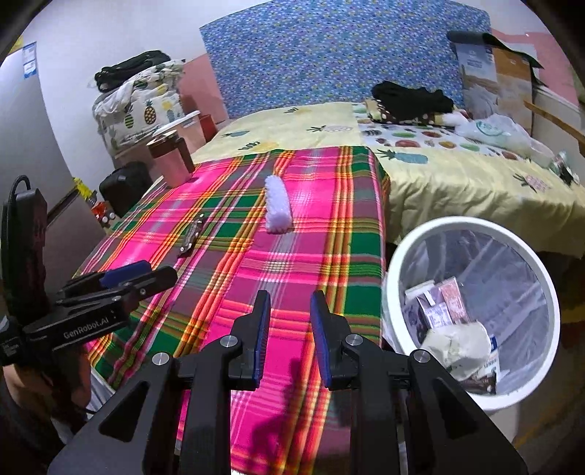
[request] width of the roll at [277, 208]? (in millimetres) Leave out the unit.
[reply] 33
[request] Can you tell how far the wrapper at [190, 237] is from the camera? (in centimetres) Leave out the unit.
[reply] 32.1
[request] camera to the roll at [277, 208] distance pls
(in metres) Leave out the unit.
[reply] 0.286
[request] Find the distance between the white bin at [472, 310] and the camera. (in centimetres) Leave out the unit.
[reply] 25.2
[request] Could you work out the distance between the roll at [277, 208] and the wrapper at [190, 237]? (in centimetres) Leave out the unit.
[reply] 14.3
